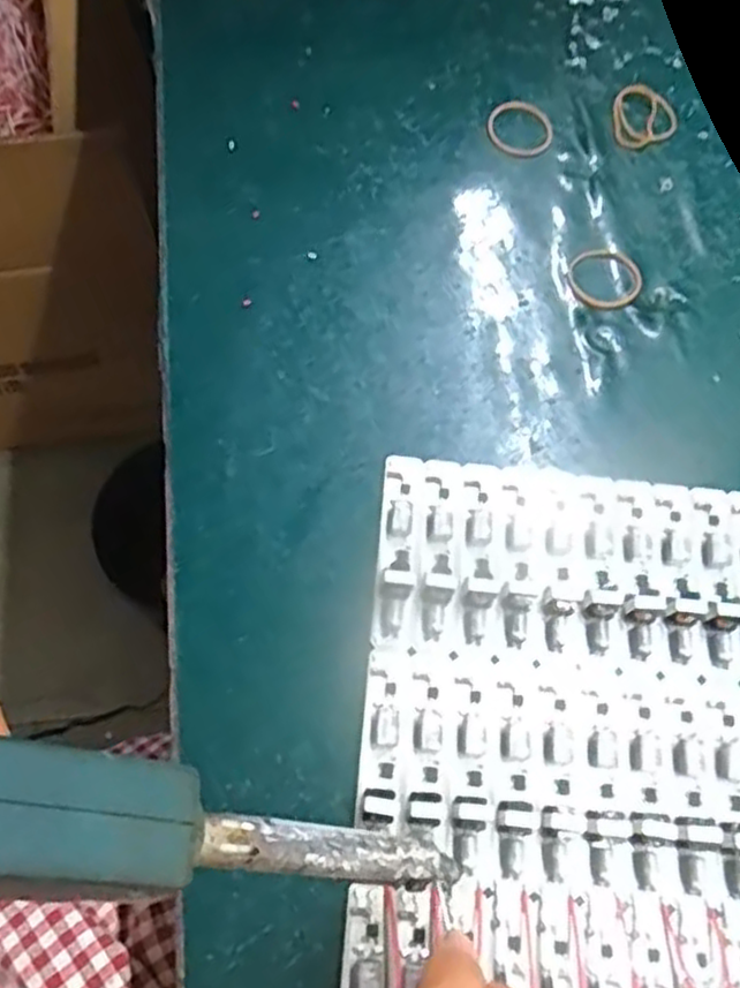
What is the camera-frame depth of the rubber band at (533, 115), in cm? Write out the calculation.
Edge pixels: (485, 130), (553, 130)
Physical size parallel to the image plane ≈ 3.2 cm
Size in the image = 553 - 485 = 68 px
Focal length ≈ 820 px
Depth = focal length × physical size / size in the image = 820 × 3.2 / 68 = 38.6 cm
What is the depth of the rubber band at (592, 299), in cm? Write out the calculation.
Edge pixels: (566, 280), (643, 280)
Physical size parallel to the image plane ≈ 3.3 cm
Size in the image = 643 - 566 = 77 px
Depth = focal length × physical size / size in the image = 820 × 3.3 / 77 = 35.1 cm
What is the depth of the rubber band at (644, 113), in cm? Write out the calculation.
Edge pixels: (640, 83), (640, 151)
Physical size parallel to the image plane ≈ 3.2 cm
Size in the image = 151 - 83 = 68 px
Depth = focal length × physical size / size in the image = 820 × 3.2 / 68 = 38.6 cm
